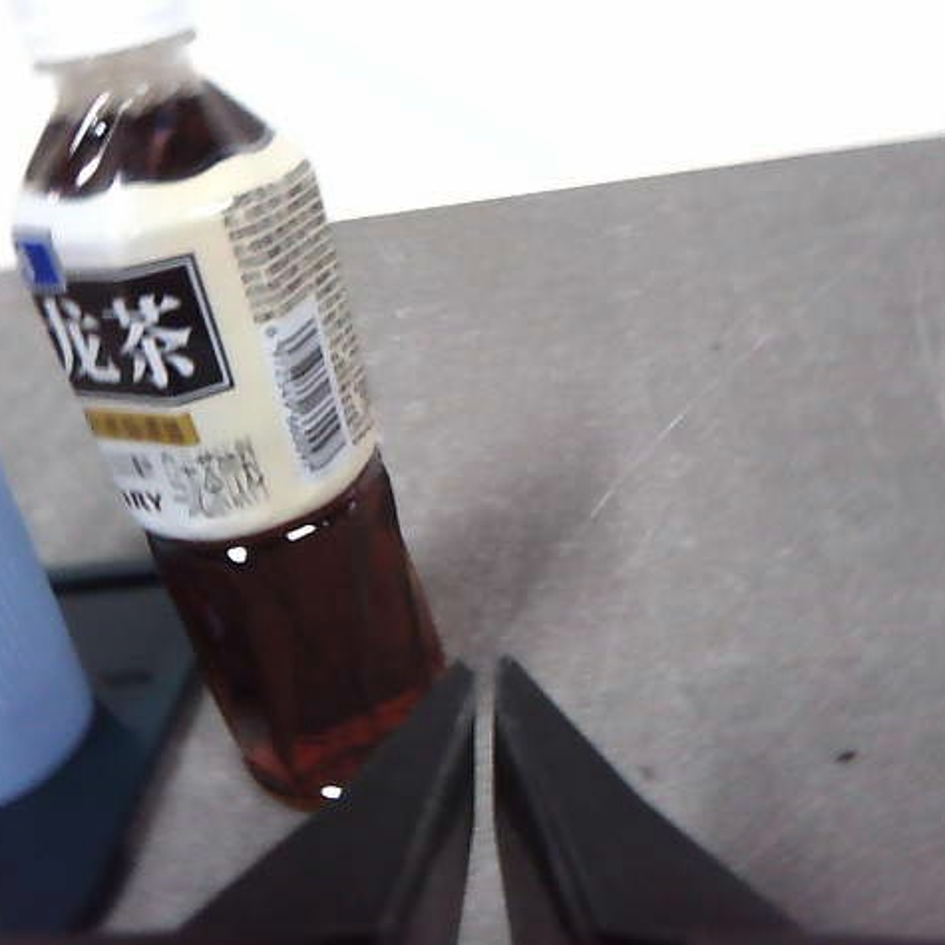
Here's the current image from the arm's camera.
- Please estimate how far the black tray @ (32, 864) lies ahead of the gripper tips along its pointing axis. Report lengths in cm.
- 8.9 cm
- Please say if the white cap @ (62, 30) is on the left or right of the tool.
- left
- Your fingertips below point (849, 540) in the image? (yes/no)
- yes
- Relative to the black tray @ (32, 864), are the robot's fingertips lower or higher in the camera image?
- higher
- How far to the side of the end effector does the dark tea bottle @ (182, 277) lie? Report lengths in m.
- 0.057 m left
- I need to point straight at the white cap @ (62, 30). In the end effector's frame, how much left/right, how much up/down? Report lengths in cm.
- 7.7 cm left and 8.8 cm up
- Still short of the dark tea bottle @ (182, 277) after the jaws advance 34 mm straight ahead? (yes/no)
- yes
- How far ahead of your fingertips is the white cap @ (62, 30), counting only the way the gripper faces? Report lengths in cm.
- 7.9 cm
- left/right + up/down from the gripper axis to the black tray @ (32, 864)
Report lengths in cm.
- 12.4 cm left and 11.8 cm down
